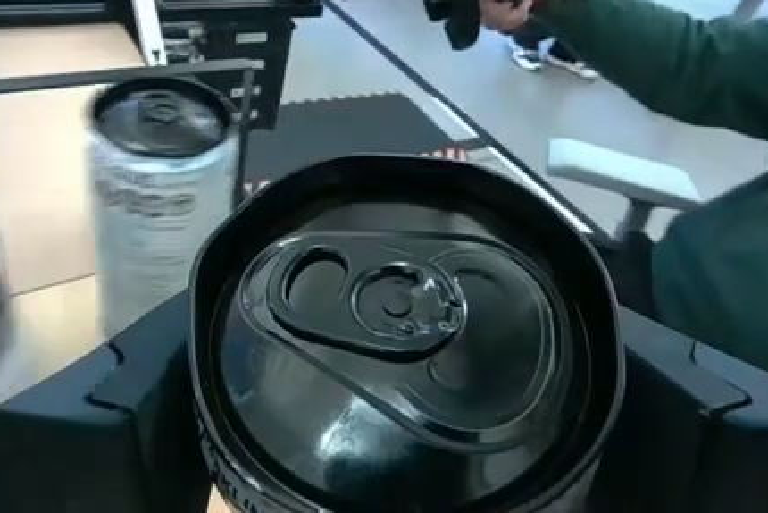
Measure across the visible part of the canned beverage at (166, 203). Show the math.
True size ≈ 5.3 cm
Opposite edges: (94, 209), (231, 199)
Size in the image = √((231 − 94)² + (209 − 199)²) = 137 px
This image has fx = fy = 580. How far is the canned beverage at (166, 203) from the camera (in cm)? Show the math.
Distance = focal length × true size / size in the image = 580 × 5.3 / 137 = 22.4 cm
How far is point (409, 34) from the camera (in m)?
3.318
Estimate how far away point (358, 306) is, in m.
0.077
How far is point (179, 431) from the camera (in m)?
0.075
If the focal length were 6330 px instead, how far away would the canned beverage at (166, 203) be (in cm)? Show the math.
Distance = focal length × true size / size in the image = 6330 × 5.3 / 137 = 244.9 cm
